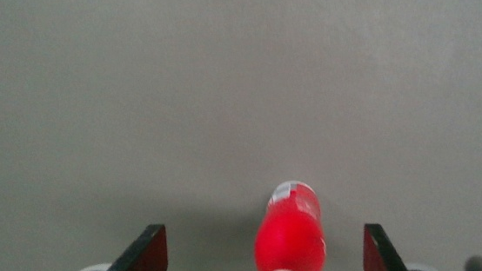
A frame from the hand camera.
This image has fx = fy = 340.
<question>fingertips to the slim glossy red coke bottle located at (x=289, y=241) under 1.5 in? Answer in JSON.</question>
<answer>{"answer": false}</answer>
